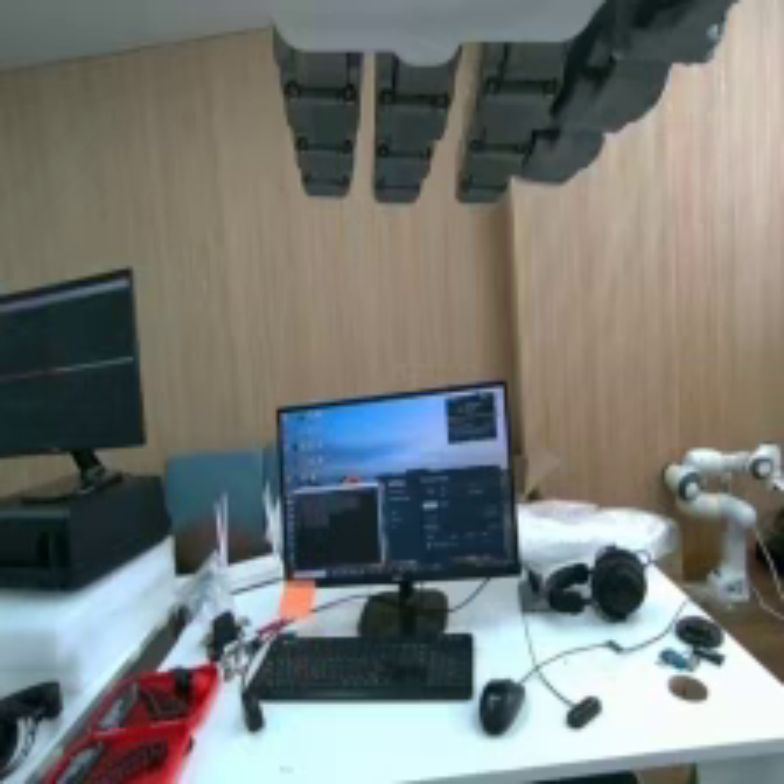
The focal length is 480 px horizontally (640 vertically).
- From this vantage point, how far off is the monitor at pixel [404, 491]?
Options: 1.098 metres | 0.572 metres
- 1.098 metres
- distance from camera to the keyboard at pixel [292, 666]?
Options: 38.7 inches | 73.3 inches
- 38.7 inches
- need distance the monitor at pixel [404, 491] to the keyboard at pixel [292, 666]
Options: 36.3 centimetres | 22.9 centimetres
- 36.3 centimetres
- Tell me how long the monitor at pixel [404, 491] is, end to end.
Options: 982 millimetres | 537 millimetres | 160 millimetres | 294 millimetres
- 537 millimetres
